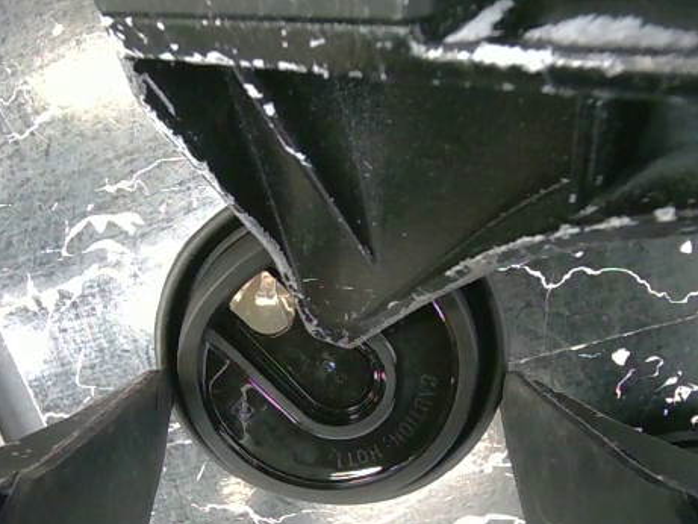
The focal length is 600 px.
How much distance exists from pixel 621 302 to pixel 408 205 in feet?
0.585

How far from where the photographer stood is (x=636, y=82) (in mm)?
48

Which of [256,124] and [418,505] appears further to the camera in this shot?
[418,505]

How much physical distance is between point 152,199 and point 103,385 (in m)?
0.090

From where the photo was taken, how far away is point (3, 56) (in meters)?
0.241

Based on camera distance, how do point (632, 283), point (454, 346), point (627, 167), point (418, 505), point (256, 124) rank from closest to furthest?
point (627, 167)
point (256, 124)
point (454, 346)
point (632, 283)
point (418, 505)

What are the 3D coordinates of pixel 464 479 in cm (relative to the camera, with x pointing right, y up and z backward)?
(5.1, -9.6, -25.5)

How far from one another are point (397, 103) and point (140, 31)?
1.29 inches

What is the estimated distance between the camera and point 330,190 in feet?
0.305

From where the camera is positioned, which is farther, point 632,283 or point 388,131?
point 632,283

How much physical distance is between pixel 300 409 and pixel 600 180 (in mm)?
97

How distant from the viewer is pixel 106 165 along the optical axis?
245mm

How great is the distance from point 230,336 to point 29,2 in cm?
18.3

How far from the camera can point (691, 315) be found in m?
0.232

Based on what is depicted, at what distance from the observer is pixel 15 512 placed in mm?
73

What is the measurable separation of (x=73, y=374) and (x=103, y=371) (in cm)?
1.5

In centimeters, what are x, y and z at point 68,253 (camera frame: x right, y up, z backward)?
(-12.1, 0.3, -25.5)

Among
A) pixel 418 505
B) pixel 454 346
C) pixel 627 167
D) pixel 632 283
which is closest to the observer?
pixel 627 167

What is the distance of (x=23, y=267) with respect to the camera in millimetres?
258

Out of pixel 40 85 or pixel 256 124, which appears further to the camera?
pixel 40 85

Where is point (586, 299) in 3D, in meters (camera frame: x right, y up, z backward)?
(0.094, -0.015, -0.235)

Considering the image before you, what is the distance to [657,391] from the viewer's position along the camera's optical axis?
239 millimetres

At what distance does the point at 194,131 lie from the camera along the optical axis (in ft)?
0.301
